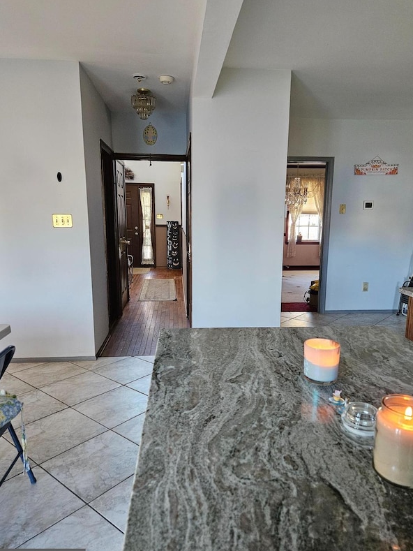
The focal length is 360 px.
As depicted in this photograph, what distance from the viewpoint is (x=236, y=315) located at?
11.1ft

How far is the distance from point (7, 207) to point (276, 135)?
243 cm

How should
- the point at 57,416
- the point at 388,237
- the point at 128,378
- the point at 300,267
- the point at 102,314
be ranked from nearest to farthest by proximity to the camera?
the point at 57,416 → the point at 128,378 → the point at 102,314 → the point at 388,237 → the point at 300,267

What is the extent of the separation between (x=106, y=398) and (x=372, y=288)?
400 centimetres

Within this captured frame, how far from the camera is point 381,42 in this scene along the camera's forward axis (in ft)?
8.45

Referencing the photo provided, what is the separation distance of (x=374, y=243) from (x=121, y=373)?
3.83 meters

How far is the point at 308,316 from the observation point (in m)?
5.04

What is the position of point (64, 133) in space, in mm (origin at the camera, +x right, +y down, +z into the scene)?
(-1203, -1199, 3085)

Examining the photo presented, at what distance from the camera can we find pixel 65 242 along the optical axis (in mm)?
3216

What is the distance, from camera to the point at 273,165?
3.21m

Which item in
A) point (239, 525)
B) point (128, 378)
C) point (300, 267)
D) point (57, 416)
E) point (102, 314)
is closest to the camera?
point (239, 525)

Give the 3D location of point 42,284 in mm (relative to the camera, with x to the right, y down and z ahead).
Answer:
(-1473, 84, 3255)

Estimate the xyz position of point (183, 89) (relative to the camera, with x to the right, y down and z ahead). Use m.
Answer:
(-0.23, -1.87, 3.65)

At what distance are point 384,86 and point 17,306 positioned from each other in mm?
4003

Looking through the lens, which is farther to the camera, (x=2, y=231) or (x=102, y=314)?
(x=102, y=314)

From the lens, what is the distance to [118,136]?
4.61 meters

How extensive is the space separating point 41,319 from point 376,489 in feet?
10.5

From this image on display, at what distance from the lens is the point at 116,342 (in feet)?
12.8

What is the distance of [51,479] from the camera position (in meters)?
1.83

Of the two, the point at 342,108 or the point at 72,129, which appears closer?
the point at 72,129

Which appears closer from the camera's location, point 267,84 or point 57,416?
point 57,416

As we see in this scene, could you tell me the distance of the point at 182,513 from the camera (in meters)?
0.59

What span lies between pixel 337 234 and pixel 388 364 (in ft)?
13.3
